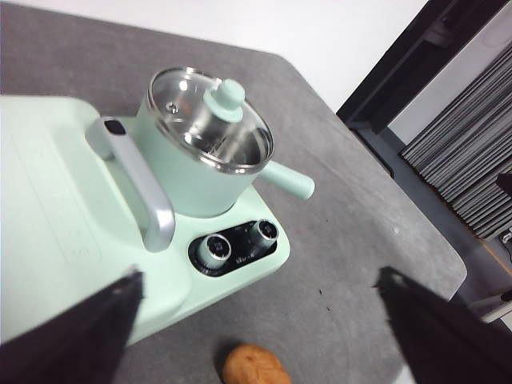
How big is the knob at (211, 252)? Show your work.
Real span ≈ 3.7 cm
Edge pixels: (201, 263), (225, 239)
Span in the image = √((225 − 201)² + (263 − 239)²) = 34 px
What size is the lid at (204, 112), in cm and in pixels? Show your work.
Real span ≈ 15.7 cm
Edge pixels: (154, 76), (270, 159)
Span in the image = √((270 − 154)² + (159 − 76)²) = 143 px
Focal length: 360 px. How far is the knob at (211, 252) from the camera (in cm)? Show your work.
Depth = focal length × real span ÷ span in the image = 360 × 3.7 ÷ 34 = 39.2 cm
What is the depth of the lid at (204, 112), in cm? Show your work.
Depth = focal length × real span ÷ span in the image = 360 × 15.7 ÷ 143 = 39.5 cm
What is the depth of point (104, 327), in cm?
9.8
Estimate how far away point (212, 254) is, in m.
0.38
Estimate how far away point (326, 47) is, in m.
1.21
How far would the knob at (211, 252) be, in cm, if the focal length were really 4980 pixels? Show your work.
Depth = focal length × real span ÷ span in the image = 4980 × 3.7 ÷ 34 = 541.9 cm
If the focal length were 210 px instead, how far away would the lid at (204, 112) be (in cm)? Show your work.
Depth = focal length × real span ÷ span in the image = 210 × 15.7 ÷ 143 = 23.1 cm
